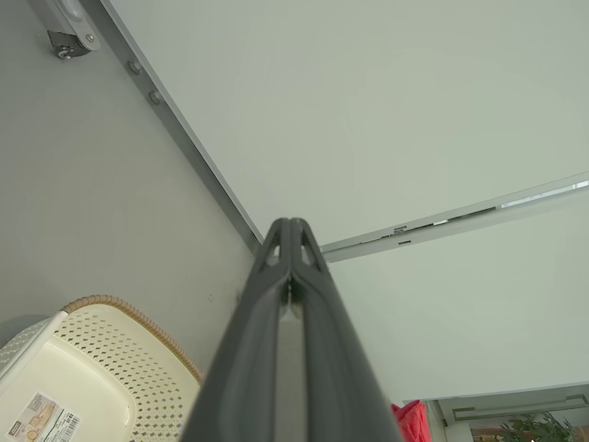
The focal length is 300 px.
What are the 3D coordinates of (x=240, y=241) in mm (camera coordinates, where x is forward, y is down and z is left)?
(971, 66, 174)

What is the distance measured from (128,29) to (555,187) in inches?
42.67

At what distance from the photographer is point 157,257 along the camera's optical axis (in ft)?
2.142

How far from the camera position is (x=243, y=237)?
3.282ft

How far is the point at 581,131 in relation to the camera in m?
0.661

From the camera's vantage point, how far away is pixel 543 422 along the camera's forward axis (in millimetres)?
4551

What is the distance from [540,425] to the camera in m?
4.576

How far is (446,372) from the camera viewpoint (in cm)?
128.0

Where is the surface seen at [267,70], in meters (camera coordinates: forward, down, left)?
(0.658, -0.336, 0.058)

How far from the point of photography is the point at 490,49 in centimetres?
58.7

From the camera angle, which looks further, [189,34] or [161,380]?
[189,34]

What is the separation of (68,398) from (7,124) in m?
0.434

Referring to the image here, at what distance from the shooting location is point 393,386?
138.5 centimetres

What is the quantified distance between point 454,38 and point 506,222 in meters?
0.505

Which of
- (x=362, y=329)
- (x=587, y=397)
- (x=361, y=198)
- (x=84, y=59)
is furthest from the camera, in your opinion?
(x=587, y=397)

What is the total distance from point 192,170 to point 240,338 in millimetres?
850

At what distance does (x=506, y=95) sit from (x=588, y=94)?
162 millimetres

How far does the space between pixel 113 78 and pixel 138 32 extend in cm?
12.0

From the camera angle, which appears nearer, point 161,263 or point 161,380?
point 161,380

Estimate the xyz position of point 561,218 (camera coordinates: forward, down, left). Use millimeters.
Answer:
(799, -5, -703)

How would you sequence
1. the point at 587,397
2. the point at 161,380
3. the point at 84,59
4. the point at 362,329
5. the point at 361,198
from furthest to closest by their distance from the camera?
1. the point at 587,397
2. the point at 362,329
3. the point at 361,198
4. the point at 84,59
5. the point at 161,380

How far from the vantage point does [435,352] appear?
47.53 inches
